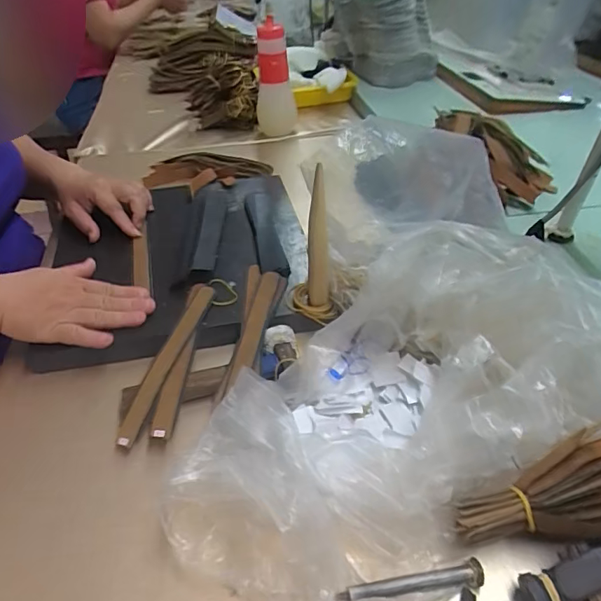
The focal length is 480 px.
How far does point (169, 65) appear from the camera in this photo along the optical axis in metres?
0.945

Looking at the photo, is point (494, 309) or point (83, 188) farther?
point (83, 188)

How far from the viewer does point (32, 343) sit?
1.479ft

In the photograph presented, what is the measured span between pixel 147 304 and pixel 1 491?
0.645 feet

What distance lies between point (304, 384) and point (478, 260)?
0.182 meters

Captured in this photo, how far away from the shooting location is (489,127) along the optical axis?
25.41 inches

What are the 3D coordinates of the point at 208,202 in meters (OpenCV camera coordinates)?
(-0.114, -0.121, 0.597)

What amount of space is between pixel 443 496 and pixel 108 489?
251 millimetres

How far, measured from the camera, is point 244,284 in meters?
0.513

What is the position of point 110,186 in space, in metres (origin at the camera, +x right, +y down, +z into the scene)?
(-0.231, -0.138, 0.586)

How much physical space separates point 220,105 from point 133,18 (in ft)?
1.833

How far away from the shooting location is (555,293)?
35.7cm

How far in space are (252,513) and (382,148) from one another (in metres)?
0.302

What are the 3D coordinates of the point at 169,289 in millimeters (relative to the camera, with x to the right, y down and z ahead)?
(-137, -11, 505)

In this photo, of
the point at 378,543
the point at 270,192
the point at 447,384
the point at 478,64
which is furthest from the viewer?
the point at 478,64

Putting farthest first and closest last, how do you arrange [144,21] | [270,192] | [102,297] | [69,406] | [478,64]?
[144,21] > [478,64] > [270,192] > [102,297] > [69,406]

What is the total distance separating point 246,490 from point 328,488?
2.24 inches

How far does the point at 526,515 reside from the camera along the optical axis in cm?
31.5

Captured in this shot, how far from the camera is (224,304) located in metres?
0.493

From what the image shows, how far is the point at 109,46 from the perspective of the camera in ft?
4.224

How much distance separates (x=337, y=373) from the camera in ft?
1.419

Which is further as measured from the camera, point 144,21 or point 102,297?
point 144,21
